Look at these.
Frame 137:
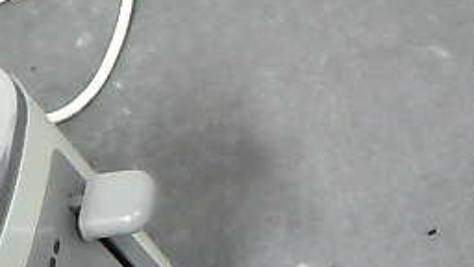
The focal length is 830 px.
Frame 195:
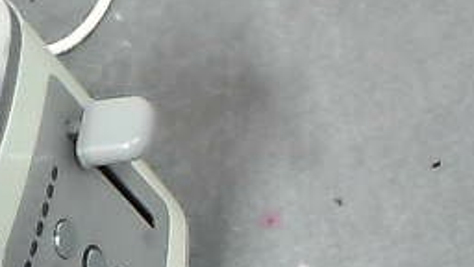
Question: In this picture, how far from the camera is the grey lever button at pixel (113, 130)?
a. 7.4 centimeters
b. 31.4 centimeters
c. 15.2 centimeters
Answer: b

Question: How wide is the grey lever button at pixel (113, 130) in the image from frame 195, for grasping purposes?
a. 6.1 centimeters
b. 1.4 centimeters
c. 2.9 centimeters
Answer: c

